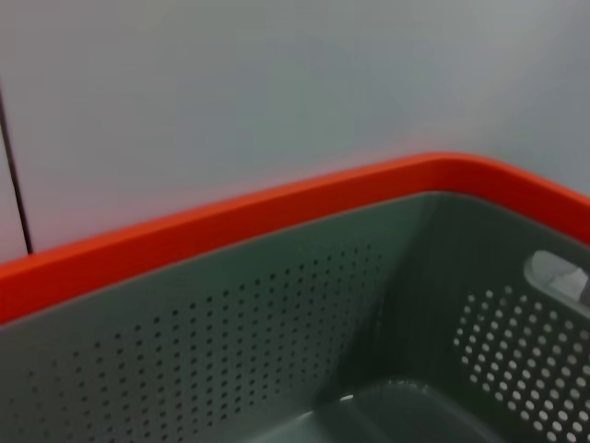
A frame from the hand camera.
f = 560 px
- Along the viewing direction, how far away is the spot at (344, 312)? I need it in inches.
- Somewhere near 14.9 inches.
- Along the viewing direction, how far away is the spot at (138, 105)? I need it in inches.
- Somewhere near 9.4 inches.
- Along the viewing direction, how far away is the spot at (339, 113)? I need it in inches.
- Somewhere near 12.0 inches.
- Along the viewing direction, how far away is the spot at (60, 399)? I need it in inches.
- Somewhere near 10.8 inches.
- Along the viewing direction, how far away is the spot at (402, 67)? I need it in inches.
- Somewhere near 12.3 inches.
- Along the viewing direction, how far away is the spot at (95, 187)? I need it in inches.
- Somewhere near 9.7 inches.
